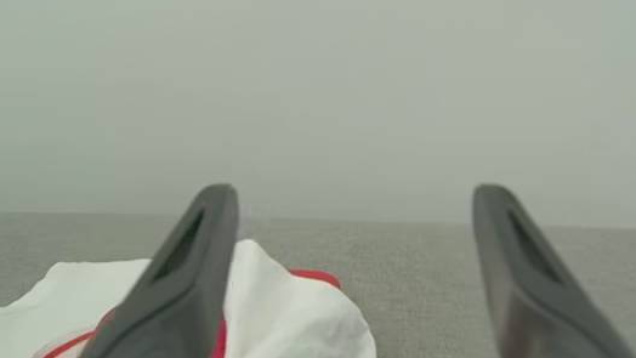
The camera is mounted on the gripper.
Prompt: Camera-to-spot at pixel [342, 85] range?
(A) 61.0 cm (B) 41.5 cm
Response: A

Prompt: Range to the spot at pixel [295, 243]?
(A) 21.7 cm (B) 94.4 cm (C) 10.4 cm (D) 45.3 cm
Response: D

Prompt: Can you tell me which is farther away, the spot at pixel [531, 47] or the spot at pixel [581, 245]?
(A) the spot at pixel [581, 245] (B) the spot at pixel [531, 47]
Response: B

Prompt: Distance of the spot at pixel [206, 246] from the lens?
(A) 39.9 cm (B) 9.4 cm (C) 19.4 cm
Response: B

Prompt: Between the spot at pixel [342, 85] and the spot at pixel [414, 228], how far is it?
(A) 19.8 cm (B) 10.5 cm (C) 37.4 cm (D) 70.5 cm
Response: A

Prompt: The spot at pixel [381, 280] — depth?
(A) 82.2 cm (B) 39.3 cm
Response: B

